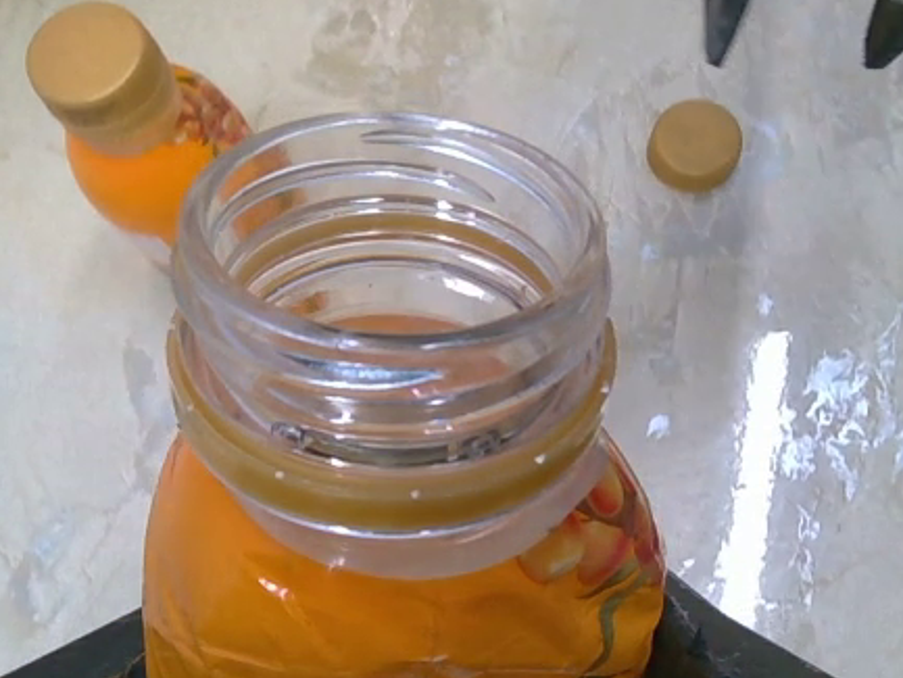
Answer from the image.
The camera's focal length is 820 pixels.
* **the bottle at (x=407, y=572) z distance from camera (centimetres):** 7.3
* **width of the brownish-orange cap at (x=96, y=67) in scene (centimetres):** 3.8
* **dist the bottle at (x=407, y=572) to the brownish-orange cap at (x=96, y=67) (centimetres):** 24.4
